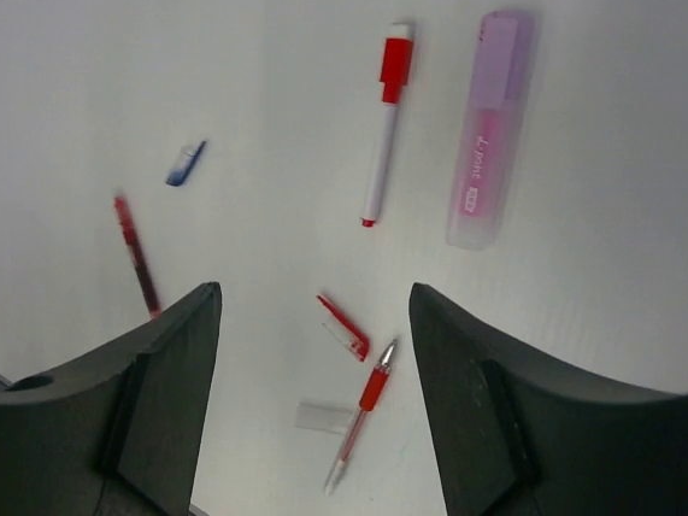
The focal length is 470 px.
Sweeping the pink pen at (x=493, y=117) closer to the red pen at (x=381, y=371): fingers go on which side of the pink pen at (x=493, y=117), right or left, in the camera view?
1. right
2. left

1.

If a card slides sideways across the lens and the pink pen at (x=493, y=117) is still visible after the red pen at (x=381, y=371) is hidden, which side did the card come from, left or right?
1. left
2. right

1.

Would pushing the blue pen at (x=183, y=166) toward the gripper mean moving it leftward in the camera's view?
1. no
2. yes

1.

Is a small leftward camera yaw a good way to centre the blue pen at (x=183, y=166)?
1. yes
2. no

1.

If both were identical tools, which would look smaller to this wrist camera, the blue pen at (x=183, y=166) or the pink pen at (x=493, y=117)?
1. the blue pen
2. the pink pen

1.

